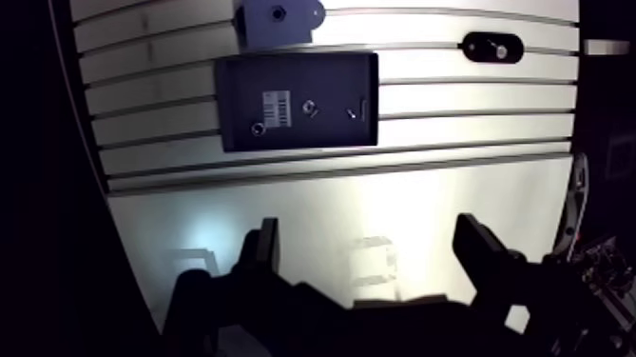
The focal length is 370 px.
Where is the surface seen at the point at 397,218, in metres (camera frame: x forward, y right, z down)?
(0.559, 0.125, 0.062)

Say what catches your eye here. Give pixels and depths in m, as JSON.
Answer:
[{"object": "tiny metal bolt", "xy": [308, 108], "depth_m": 0.488}, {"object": "dark rectangular tray", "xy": [331, 81], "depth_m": 0.476}]

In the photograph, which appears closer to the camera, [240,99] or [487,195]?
[240,99]

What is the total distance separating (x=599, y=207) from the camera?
1.738 m

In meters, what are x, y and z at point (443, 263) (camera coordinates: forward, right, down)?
(0.600, 0.220, 0.147)

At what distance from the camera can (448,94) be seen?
0.496m

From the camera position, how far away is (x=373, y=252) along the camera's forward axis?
58.0 cm

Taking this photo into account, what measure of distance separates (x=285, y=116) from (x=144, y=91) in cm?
20.9

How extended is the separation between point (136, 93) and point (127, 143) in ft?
0.266

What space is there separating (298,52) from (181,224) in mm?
313

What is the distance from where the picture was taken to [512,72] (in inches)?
19.09

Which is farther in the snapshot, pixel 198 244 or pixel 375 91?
pixel 198 244

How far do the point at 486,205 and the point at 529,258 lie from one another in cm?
18.1

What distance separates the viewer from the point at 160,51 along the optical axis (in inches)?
17.73

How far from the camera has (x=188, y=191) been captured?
1.706 feet

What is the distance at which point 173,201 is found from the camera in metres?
0.525

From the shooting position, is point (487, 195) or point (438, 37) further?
point (487, 195)

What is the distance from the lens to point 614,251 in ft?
5.661
